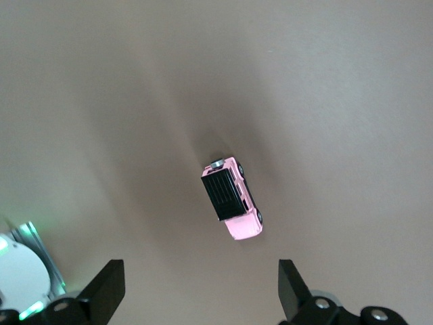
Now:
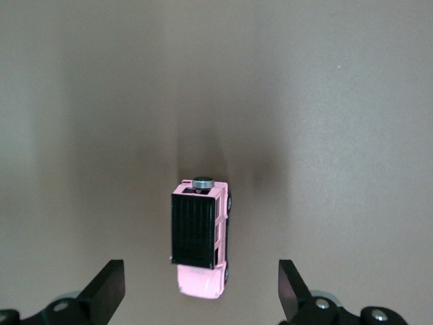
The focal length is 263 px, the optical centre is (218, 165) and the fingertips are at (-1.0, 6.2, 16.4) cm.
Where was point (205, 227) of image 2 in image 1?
[229, 188]
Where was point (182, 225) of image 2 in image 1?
[215, 193]
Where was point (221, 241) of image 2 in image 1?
[245, 194]
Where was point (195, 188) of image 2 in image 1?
[214, 168]
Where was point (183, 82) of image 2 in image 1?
[177, 106]
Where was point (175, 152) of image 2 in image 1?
[192, 152]
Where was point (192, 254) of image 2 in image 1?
[229, 208]
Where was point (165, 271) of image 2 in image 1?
[220, 231]
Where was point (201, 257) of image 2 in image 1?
[235, 208]
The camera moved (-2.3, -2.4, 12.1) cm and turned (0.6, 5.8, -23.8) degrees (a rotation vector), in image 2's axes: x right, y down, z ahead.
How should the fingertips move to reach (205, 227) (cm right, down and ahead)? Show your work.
Match in image 1: (229, 188)
Lens distortion: small
With the camera's turn undone = (229, 188) rotated by (-0.6, -5.8, 23.8) degrees = (192, 188)
Disparity in y = 188 − 227 = -39 px
Pixels from centre = 188 − 165 = 23 px
Depth = (focal length × move down − pixels from centre × move ahead) / disparity = (263 × (-2.4) − 23 × 12.1) / (-39) = (-631.2 − 278.3) / (-39) = -909.5 / (-39) = 23.3 cm
Right of the camera = (x − centre x) × depth / focal length = (205 − 218) × 23.3 / 263 = -1.2 cm
Down from the camera = (y − centre y) × depth / focal length = (227 − 165) × 23.3 / 263 = 5.5 cm
Offset = (right, down, depth) − fingertips = (-1.2, 5.5, 23.3) − (-1.0, 6.2, 16.4) = (-0.2, -0.7, 6.9) cm
Between the fingers? no
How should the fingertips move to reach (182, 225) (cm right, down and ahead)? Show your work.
Match in image 1: (215, 193)
Lens distortion: small
With the camera's turn undone = (215, 193) rotated by (-0.6, -5.8, 23.8) degrees = (177, 187)
Disparity in y = 187 − 225 = -38 px
Pixels from centre = 187 − 165 = 22 px
Depth = (focal length × move down − pixels from centre × move ahead) / disparity = (263 × (-2.4) − 22 × 12.1) / (-38) = (-631.2 − 266.2) / (-38) = -897.4 / (-38) = 23.6 cm
Right of the camera = (x − centre x) × depth / focal length = (182 − 218) × 23.6 / 263 = -3.2 cm
Down from the camera = (y − centre y) × depth / focal length = (225 − 165) × 23.6 / 263 = 5.4 cm
Offset = (right, down, depth) − fingertips = (-3.2, 5.4, 23.6) − (-1.0, 6.2, 16.4) = (-2.2, -0.8, 7.2) cm
Between the fingers? no
